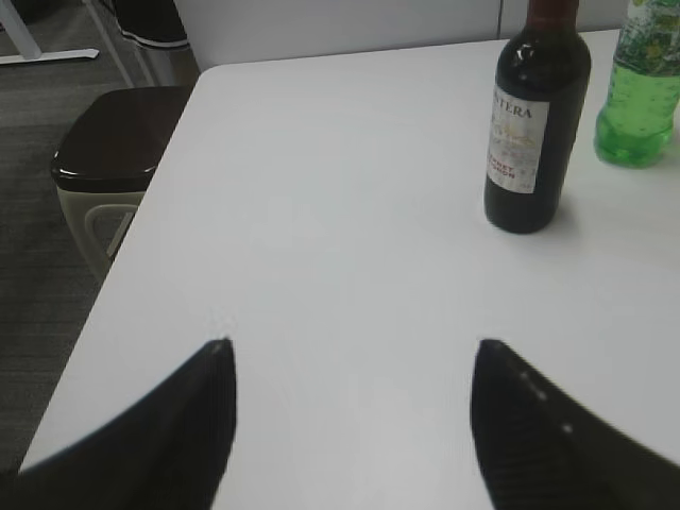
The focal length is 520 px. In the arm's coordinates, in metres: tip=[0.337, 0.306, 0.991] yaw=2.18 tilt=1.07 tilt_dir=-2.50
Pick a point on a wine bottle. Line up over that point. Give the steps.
Wine bottle: pixel (544, 64)
Spot straight below the gripper: below the picture
Error right in the picture ≈ 0.125 m
Error up in the picture ≈ 0.264 m
Picture right, in the arm's axes = (cos(yaw), sin(yaw)) = (cos(2.18), sin(2.18)) = (-0.572, 0.820)
Picture up, in the arm's axes = (-sin(yaw), cos(yaw)) = (-0.820, -0.572)
Move = error right × picture right + error up × picture up = 0.125 × (-0.572, 0.820) + 0.264 × (-0.820, -0.572) = (-0.288, -0.049) m
Goal = tip + move = (0.337, 0.306) + (-0.288, -0.049) = (0.049, 0.257) m
Distance to move = √((-0.288)² + (-0.049)²) = 0.292 m
Already lined up (within 0.02 m)? 0.292 ≥ 0.02, so no
